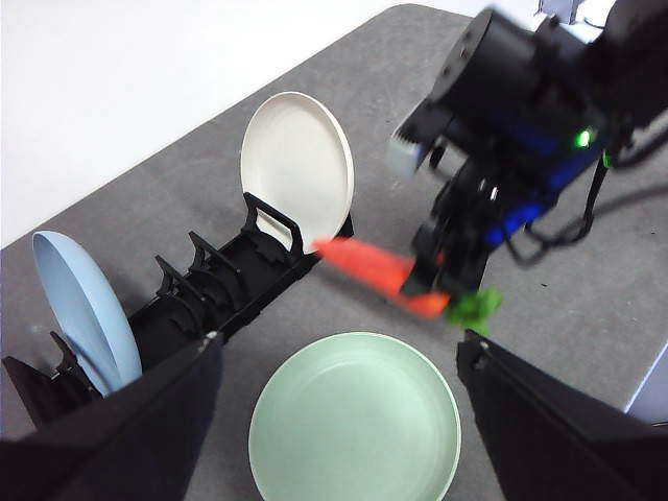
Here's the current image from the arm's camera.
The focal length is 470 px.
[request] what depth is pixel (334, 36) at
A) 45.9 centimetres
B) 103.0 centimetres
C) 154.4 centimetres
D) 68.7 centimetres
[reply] B
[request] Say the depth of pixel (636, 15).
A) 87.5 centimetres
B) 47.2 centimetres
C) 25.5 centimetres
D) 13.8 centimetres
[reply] C
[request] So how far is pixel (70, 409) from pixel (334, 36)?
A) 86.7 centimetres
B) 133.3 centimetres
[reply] A
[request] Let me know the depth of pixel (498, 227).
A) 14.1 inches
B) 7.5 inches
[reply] A
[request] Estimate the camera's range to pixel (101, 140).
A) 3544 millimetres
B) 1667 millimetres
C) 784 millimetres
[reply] C
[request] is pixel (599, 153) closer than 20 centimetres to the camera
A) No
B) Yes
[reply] A
